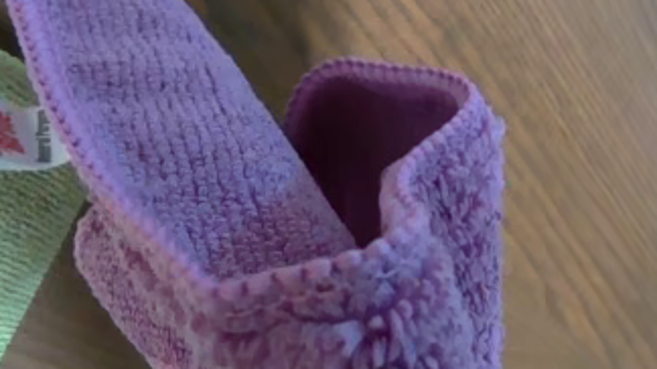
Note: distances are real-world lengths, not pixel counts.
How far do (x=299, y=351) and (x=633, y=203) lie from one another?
390 mm

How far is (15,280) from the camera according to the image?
0.182 meters

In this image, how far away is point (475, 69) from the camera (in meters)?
0.317

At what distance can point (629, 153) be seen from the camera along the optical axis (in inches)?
15.82

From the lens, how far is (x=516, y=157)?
33.9 cm

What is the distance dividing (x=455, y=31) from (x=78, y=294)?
0.639 feet

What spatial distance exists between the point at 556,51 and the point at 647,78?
0.320ft

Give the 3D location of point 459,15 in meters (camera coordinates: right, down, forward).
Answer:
(0.061, -0.078, 0.307)

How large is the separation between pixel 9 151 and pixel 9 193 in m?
0.014

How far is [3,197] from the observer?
176 mm

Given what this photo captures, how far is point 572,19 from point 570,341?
0.191 metres

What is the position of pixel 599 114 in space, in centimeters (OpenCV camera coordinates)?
(16.1, -4.2, 37.9)

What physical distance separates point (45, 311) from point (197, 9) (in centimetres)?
11.1

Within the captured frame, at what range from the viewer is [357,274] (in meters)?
0.080

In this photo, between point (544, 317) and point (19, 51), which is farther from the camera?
point (544, 317)

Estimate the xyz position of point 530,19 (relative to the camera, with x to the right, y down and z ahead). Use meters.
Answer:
(0.104, -0.085, 0.336)

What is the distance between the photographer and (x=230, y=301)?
8.1 centimetres

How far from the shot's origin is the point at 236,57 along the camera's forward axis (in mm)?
248

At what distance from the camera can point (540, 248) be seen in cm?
35.9
